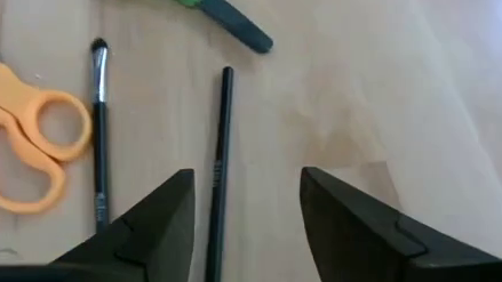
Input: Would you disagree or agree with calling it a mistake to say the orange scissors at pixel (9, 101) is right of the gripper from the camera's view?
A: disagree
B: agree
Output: B
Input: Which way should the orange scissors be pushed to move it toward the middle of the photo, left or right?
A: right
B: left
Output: A
